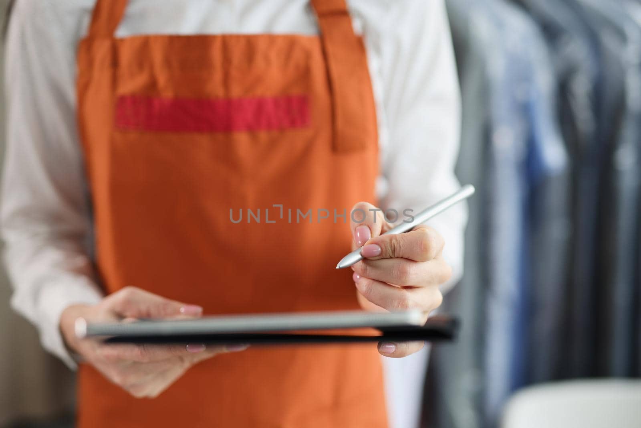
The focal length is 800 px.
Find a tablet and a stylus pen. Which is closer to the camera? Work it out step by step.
Tablet: at (273, 328), depth ≈ 54.1 cm
Stylus pen: at (414, 222), depth ≈ 60.0 cm
Comparison: 54.1 < 60.0
Closer: tablet
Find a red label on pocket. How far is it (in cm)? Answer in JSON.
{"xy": [211, 114], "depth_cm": 73.1}
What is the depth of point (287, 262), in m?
0.71
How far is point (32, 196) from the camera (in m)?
0.83
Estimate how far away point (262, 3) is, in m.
0.79
